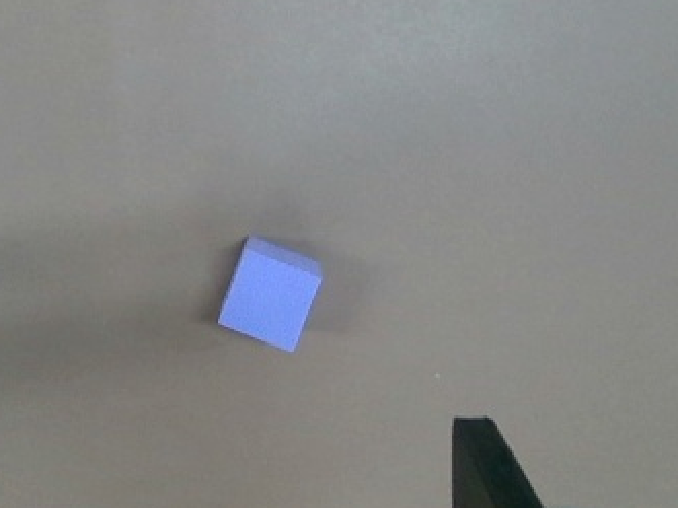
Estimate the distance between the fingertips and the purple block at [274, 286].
roughly 42.3 cm
